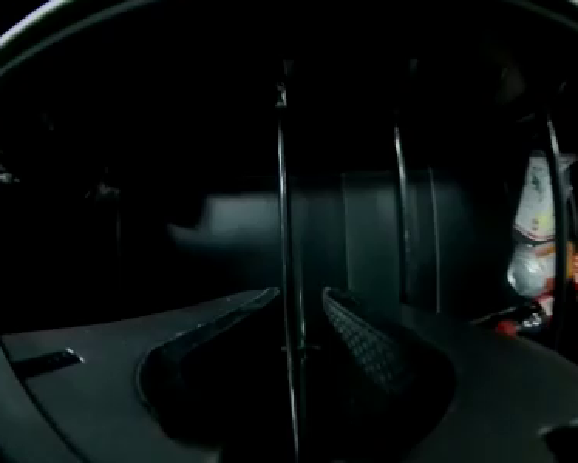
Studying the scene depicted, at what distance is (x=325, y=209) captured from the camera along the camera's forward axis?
0.339 metres

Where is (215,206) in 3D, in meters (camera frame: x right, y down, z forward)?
(-0.110, -0.035, 0.343)

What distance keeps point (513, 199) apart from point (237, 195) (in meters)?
0.444

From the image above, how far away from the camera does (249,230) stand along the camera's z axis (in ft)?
1.133

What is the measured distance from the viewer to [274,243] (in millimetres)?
345

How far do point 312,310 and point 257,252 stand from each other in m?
0.116

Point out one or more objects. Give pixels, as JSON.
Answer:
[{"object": "wire shelf", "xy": [285, 187]}]

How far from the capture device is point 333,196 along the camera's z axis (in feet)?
1.106

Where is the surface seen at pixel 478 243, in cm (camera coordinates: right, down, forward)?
(30.1, 3.4, 31.9)

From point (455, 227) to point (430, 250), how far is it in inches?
2.19

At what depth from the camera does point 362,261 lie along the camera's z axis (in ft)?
1.118

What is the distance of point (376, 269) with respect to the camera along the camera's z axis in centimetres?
34.0

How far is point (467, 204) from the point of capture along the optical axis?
1.046 feet

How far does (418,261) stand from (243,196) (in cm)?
28.1

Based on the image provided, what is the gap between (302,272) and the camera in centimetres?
34.7
